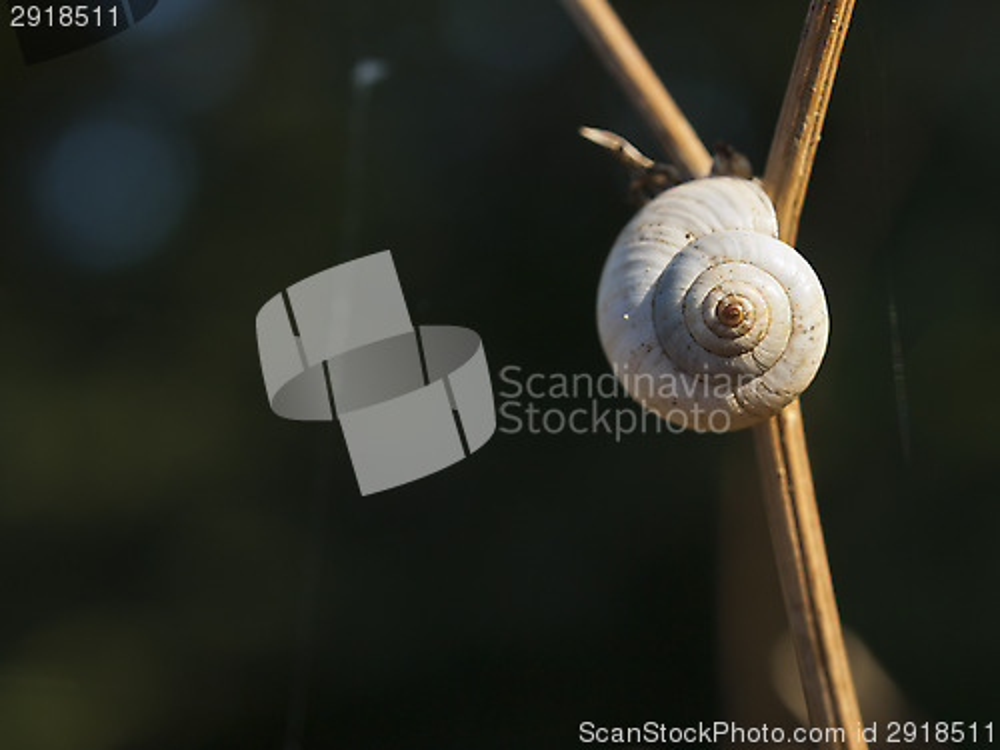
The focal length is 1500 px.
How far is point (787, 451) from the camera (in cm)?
8.8
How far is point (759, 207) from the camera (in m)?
0.091
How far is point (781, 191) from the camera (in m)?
0.090
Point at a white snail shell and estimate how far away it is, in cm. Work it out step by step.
Position in the image: (711, 309)
Endpoints: (681, 185), (739, 429)
Size in pixels = √((739 - 681)² + (429 - 185)²) = 251 px
Real size ≈ 1.5 cm
Distance = focal length · real size / size in pixels = 1500 · 1.5 / 251 = 9.0 cm
